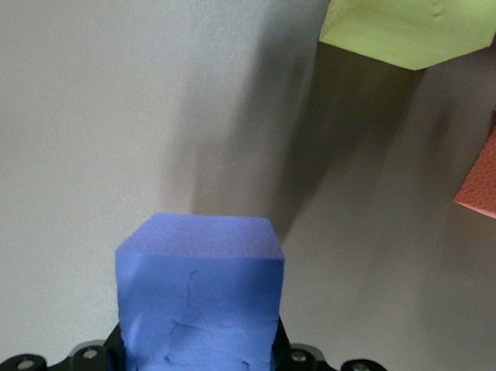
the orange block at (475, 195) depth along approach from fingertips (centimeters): 4.6
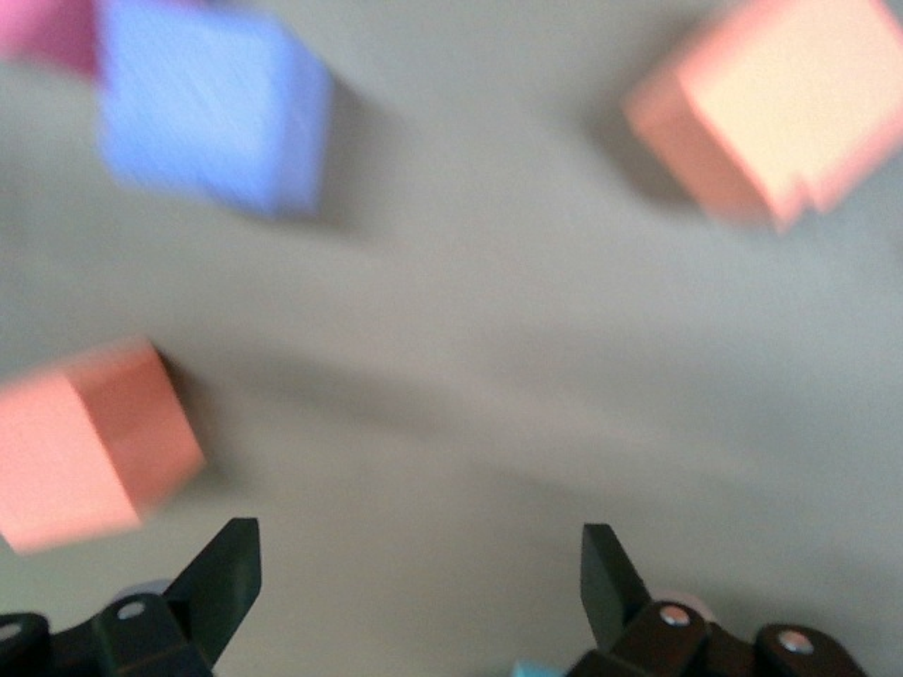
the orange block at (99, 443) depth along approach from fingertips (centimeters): 5.5
